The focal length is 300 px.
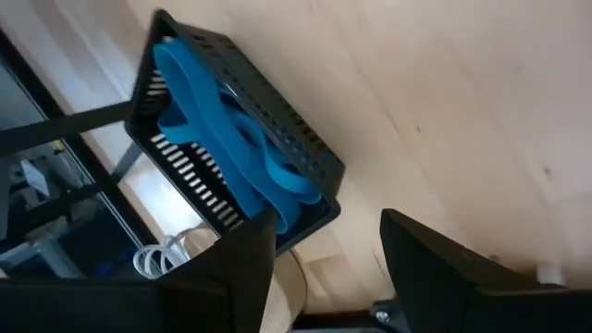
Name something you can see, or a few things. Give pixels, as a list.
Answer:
- small black mesh basket (277,120)

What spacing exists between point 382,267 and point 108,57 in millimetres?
335

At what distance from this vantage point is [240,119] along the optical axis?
209 millimetres

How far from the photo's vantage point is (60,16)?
1.022 ft

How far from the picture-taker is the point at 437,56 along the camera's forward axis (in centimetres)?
16.7

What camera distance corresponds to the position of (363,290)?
0.903 feet

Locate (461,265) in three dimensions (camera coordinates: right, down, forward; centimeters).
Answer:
(3.6, 2.1, 6.6)

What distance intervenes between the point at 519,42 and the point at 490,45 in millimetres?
12

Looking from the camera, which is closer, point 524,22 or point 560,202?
point 524,22

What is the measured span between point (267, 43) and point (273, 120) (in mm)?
61

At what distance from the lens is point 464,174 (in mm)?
188

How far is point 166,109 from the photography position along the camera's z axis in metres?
0.248

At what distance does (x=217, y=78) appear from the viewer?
0.186 metres

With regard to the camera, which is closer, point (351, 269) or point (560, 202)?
point (560, 202)

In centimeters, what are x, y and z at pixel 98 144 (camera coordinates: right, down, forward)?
(-26.3, -3.3, 39.0)

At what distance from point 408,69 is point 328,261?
0.183 meters

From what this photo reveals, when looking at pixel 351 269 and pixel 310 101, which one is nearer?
pixel 310 101

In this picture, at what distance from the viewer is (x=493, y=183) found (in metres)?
0.182
